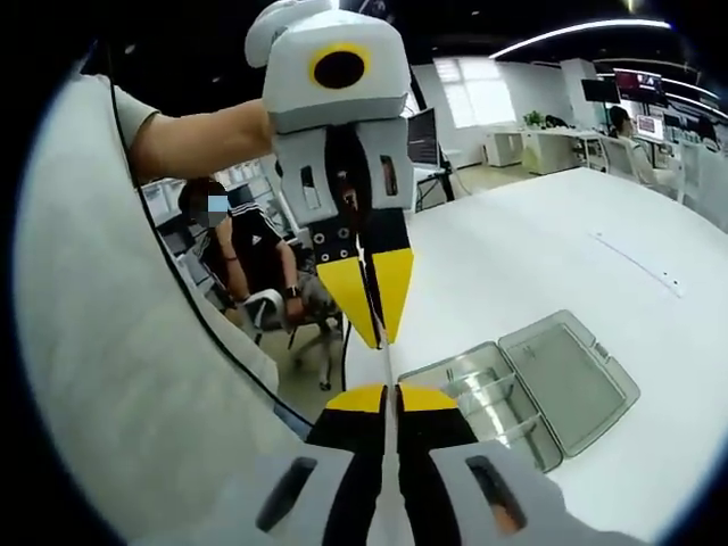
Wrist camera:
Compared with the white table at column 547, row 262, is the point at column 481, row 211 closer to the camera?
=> no
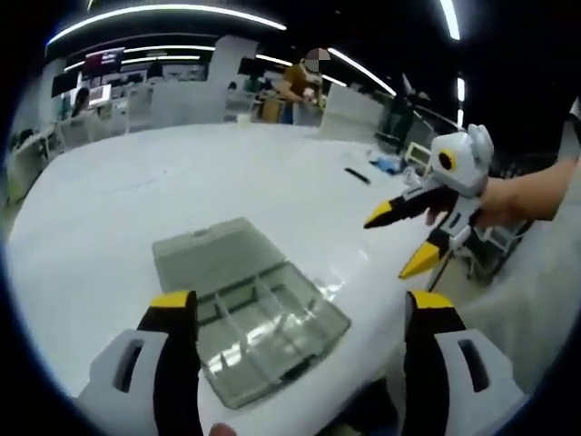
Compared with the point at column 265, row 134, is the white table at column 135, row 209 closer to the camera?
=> yes
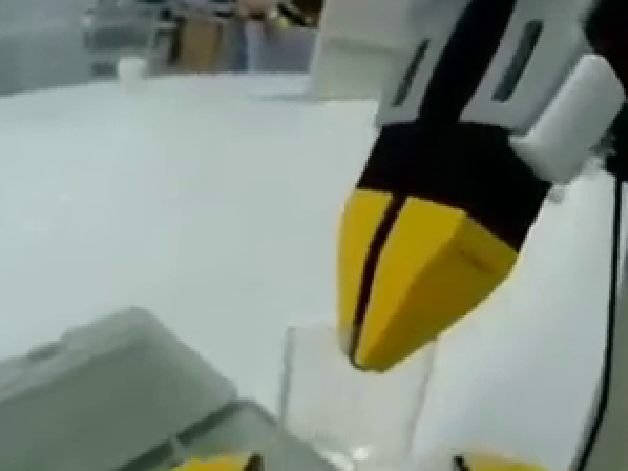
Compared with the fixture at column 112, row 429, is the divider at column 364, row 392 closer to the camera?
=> yes
